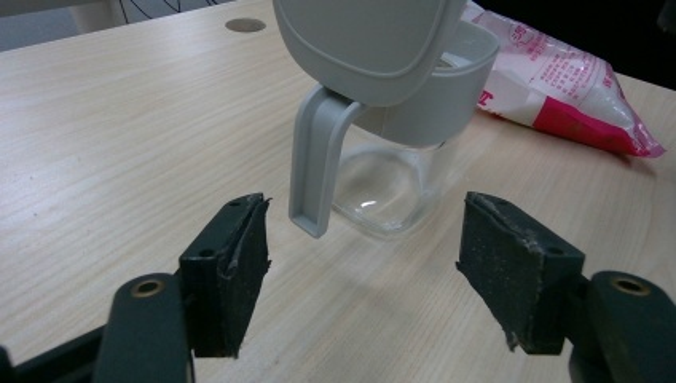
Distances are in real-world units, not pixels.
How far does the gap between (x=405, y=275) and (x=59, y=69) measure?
1.157ft

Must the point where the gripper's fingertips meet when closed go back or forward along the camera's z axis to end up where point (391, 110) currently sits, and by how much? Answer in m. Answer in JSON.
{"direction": "forward", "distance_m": 0.036}

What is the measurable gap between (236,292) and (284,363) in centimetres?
9.3

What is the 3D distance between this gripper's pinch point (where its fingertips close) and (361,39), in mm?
59

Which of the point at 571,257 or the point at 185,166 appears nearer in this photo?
the point at 571,257

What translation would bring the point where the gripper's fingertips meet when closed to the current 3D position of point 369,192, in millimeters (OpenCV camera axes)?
(11, -7, 120)

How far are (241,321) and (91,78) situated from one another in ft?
1.08

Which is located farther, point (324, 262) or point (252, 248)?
point (324, 262)

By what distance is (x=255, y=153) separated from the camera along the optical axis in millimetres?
252

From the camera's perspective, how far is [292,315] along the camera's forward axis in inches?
6.57

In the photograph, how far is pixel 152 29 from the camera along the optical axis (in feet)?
1.29

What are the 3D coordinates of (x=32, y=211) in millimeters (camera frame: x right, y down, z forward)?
(-175, 11, 196)

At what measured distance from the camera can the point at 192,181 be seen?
8.88 inches

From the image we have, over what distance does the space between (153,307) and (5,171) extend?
0.24m

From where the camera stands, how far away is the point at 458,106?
0.496 feet

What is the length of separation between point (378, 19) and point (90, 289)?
177 millimetres

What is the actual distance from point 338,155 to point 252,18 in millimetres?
386

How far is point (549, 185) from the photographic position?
256 mm

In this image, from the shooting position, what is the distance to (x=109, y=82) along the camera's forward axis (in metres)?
0.30

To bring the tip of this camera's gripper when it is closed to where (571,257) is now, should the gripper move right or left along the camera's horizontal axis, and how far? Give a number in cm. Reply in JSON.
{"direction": "right", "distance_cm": 3.5}

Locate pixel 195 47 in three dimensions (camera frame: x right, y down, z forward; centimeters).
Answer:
(-15.4, -15.6, 37.0)

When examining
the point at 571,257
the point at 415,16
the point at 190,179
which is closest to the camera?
the point at 571,257

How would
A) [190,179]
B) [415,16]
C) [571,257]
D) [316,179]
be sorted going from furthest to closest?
[190,179] → [316,179] → [415,16] → [571,257]

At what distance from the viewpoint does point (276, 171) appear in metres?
0.24

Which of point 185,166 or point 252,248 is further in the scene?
point 185,166

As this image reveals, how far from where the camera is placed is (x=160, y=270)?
177 mm

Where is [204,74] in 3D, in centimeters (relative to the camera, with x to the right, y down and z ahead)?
(-12.8, -11.2, 33.0)
